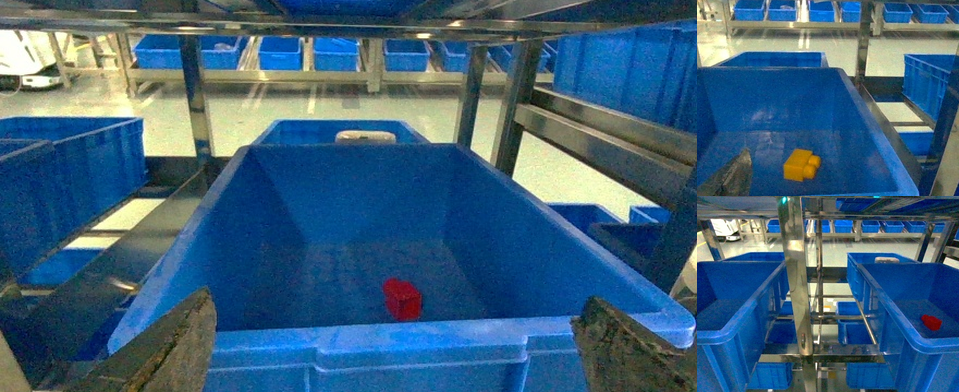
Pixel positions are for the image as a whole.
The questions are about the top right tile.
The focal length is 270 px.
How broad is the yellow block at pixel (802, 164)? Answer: about 6.6 cm
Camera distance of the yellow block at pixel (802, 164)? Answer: about 50.7 cm
